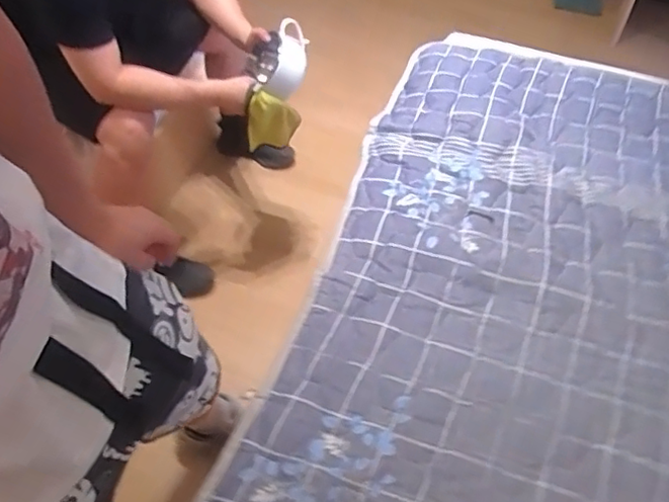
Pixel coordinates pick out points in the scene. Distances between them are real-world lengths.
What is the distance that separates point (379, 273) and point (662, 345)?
0.530 metres

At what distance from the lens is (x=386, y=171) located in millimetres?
1366

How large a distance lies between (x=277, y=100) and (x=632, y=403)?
989 millimetres

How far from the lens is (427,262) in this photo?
3.900ft

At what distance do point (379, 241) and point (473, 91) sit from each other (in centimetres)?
55.9

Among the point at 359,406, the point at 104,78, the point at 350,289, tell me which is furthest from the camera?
the point at 104,78

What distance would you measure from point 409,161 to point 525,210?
11.09 inches

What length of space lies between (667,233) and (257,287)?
1.098 metres

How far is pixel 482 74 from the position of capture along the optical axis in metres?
1.594

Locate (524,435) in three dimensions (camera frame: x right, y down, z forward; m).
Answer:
(0.310, 0.301, 0.969)

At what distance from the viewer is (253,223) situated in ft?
6.467

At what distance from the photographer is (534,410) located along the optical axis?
99.8 cm

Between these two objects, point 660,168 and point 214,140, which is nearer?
point 660,168

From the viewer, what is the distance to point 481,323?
1.110m

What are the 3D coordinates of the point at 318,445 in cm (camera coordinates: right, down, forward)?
(-2.6, 31.1, 95.4)

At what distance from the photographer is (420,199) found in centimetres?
129.9

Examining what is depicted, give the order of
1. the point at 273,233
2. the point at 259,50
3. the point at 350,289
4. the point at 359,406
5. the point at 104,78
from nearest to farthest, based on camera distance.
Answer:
the point at 359,406 → the point at 350,289 → the point at 104,78 → the point at 259,50 → the point at 273,233

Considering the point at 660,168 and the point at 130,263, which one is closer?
the point at 130,263

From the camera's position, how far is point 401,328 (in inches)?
43.14

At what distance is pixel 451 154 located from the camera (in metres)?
1.378

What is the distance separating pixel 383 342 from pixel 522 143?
65.8 cm

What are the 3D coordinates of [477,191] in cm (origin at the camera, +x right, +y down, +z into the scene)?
(31.7, -13.2, 132.4)

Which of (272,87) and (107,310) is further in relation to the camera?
(272,87)
